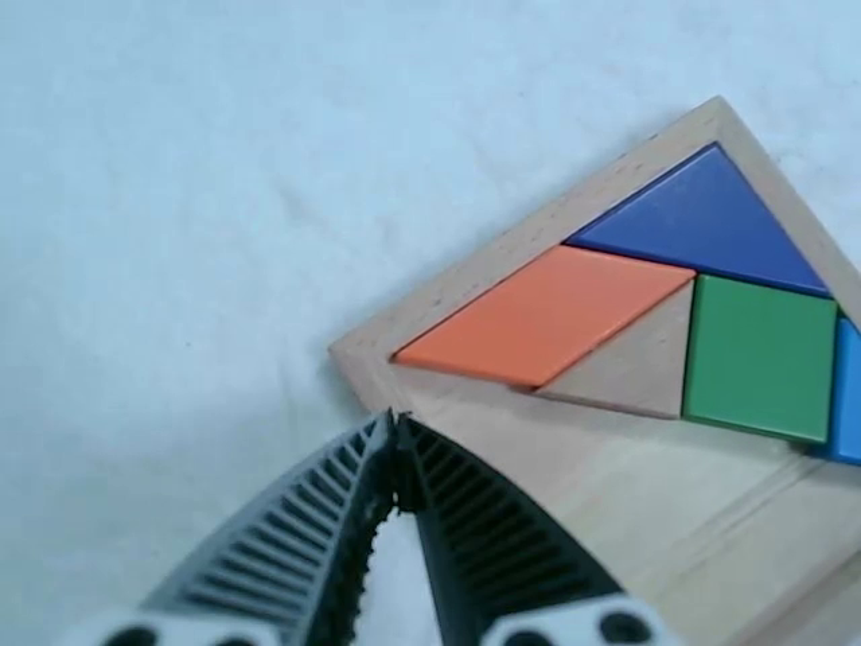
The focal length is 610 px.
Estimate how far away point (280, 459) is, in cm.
14.3
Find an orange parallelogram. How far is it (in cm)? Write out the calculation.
Position in the image: (546, 316)
Edges: (515, 272), (576, 362)
Size in pixels = sqrt((576 - 515)^2 + (362 - 272)^2) = 109 px
Physical size ≈ 2.5 cm
Distance = focal length * physical size / size in pixels = 610 * 2.5 / 109 = 14.0 cm
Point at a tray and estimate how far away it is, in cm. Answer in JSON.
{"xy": [646, 471], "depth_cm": 14.6}
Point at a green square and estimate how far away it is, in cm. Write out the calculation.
Position in the image: (762, 353)
Edges: (689, 346), (832, 370)
Size in pixels = sqrt((832 - 689)^2 + (370 - 346)^2) = 145 px
Physical size ≈ 3.4 cm
Distance = focal length * physical size / size in pixels = 610 * 3.4 / 145 = 14.3 cm
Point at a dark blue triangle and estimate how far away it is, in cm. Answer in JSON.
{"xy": [706, 222], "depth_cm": 14.9}
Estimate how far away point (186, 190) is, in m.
0.152
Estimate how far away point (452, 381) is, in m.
0.145
